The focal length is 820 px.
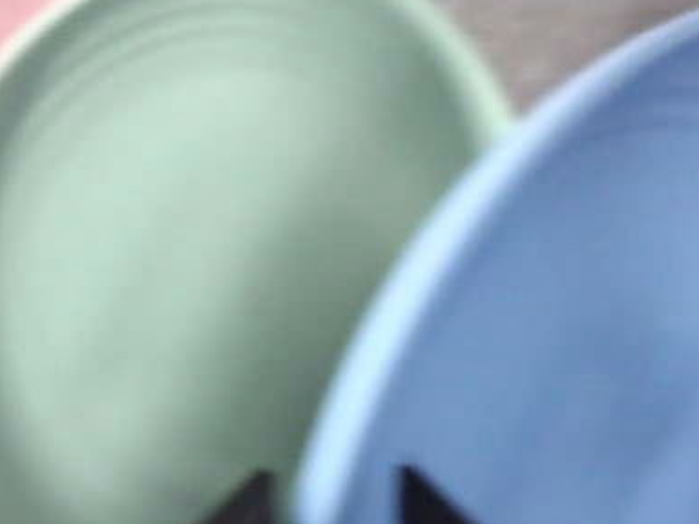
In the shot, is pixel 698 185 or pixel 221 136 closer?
pixel 698 185

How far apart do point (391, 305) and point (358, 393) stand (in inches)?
0.46

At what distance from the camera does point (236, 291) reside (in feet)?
0.774

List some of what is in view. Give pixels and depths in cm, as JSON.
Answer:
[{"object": "green plate", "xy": [156, 267], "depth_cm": 22.2}]

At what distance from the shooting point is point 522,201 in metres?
0.125

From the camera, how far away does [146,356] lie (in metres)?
0.224

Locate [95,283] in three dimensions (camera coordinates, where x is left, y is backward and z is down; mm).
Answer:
(66, -213, 6)

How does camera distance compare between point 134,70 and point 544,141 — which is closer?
point 544,141

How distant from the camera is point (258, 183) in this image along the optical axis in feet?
0.764

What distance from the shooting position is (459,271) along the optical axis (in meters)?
0.108

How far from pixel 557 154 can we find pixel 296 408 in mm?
146

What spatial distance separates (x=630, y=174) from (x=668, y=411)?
5.8cm

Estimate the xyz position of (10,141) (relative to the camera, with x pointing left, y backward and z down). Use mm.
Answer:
(77, -187, -27)

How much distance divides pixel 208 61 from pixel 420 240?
0.418 ft

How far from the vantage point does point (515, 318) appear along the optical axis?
0.445 ft

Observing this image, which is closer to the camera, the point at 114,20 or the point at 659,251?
the point at 659,251

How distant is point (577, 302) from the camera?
0.481 ft

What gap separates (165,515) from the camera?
0.742 feet
